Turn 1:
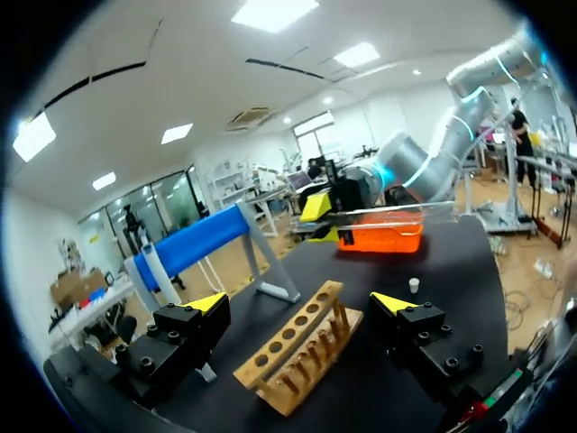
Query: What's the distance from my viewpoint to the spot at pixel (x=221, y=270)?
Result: 2.81 m
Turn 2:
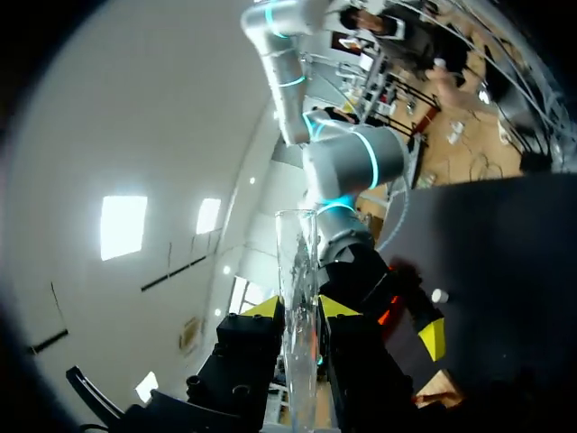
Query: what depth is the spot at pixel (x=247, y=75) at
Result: 2.35 m
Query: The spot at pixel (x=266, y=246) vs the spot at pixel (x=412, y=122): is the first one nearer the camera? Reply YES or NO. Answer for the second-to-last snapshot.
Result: YES
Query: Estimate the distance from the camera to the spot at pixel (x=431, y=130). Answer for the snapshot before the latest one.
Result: 3.46 m
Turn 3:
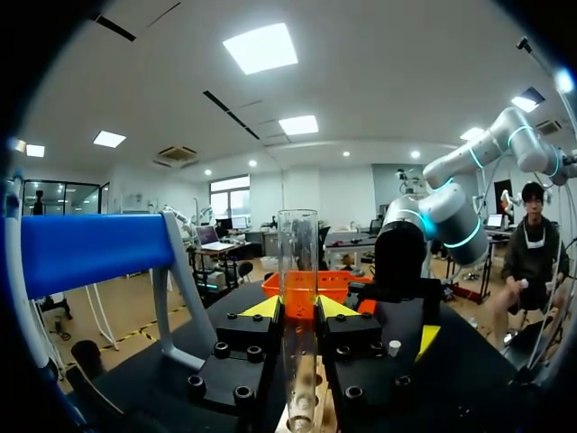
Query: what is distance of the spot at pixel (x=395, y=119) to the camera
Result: 2.60 m
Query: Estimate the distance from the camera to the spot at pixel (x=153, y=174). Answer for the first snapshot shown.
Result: 4.31 m
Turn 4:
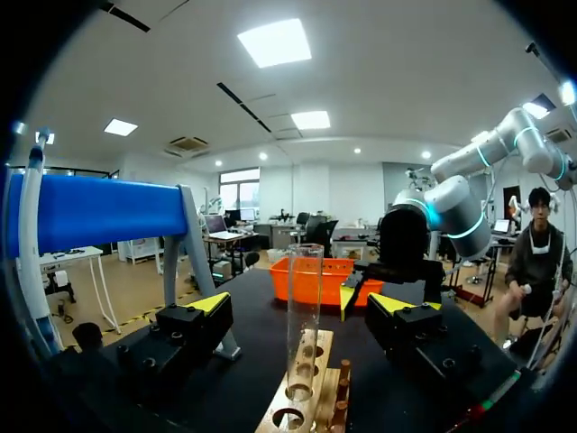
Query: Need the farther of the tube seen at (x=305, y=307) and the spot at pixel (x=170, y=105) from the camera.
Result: the spot at pixel (x=170, y=105)
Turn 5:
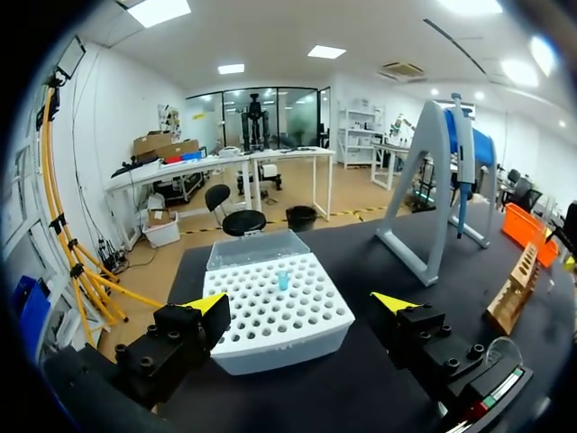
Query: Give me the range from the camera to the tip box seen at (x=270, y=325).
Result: 0.14 m
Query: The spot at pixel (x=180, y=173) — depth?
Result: 1.35 m
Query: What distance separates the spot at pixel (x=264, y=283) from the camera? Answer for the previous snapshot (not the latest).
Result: 0.61 m
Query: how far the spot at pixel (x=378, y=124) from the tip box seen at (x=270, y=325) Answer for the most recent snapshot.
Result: 5.39 m
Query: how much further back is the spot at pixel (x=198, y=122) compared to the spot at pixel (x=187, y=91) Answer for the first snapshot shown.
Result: 1.16 m
